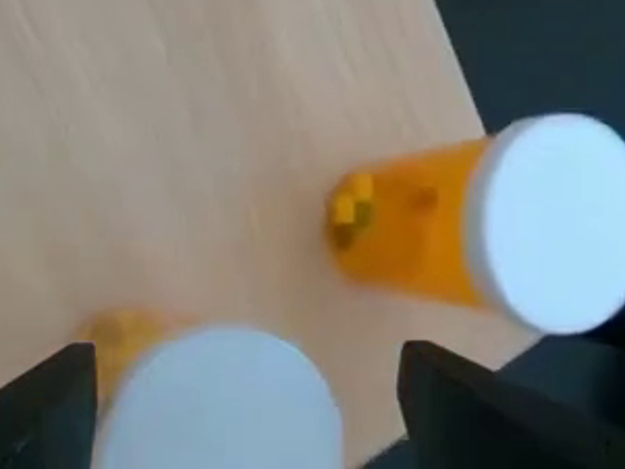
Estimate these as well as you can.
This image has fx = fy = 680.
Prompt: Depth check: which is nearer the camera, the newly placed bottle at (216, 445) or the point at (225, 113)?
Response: the newly placed bottle at (216, 445)

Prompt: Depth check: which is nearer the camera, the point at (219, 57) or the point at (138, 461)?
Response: the point at (138, 461)

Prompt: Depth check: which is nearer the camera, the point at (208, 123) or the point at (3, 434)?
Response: the point at (3, 434)

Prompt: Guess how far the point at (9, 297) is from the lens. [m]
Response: 0.154 m

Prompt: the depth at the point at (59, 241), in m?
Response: 0.160 m

